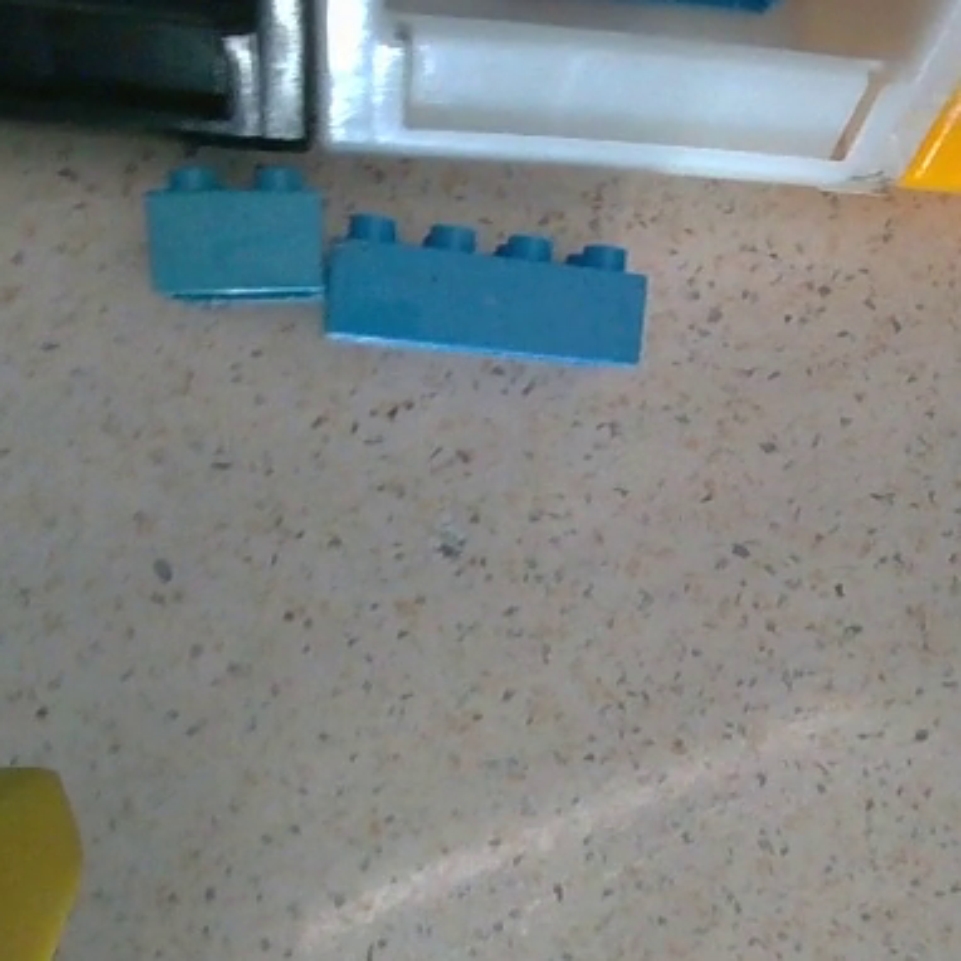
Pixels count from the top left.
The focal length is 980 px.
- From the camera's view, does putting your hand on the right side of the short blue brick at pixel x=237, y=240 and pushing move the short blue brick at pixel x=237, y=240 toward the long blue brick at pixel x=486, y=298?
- no
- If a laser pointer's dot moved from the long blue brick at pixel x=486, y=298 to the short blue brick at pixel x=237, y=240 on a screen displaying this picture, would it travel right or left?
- left
